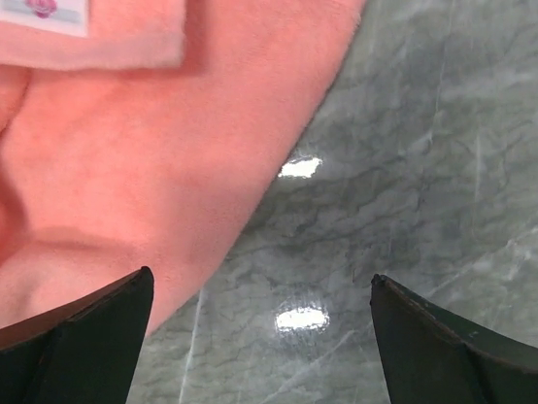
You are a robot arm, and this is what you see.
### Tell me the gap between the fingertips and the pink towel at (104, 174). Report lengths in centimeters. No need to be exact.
Around 10 centimeters to the pink towel at (104, 174).

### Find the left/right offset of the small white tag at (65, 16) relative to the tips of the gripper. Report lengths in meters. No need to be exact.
That's 0.07 meters left.

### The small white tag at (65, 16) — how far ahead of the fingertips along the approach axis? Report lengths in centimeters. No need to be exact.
7 centimeters ahead.

